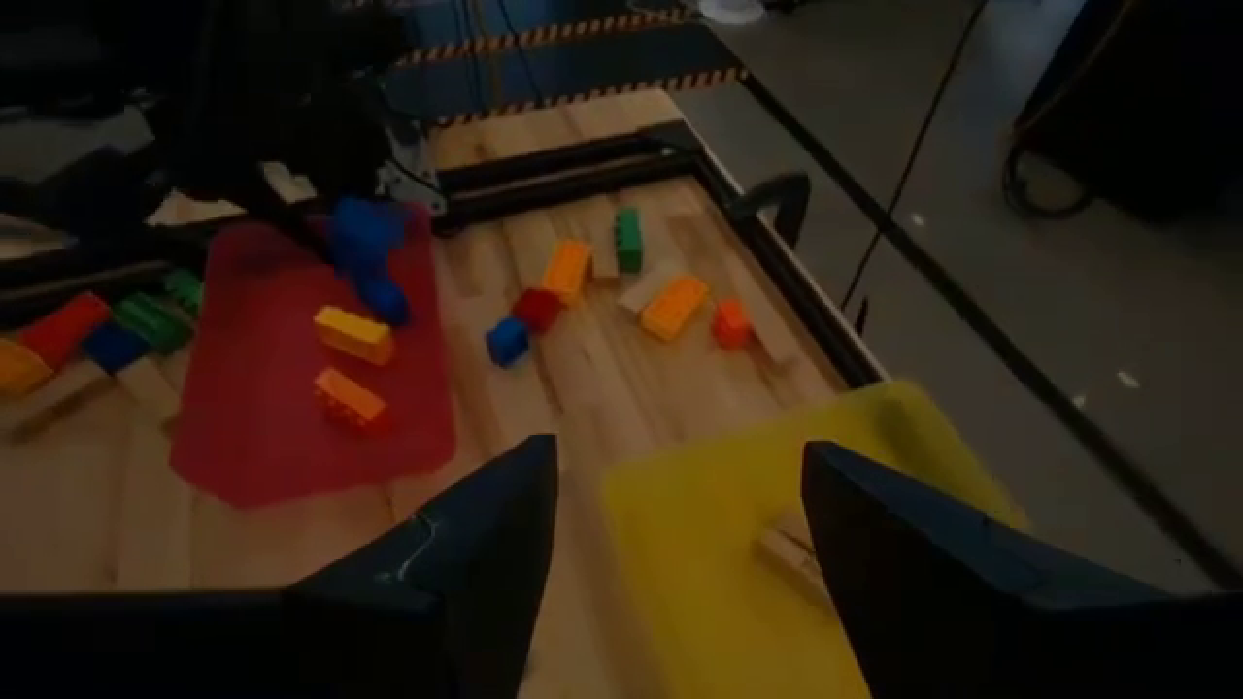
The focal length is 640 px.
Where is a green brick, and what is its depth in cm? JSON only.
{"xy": [628, 233], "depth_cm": 61.7}
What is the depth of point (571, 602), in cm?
43.2
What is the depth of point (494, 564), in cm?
7.3
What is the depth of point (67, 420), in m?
0.503
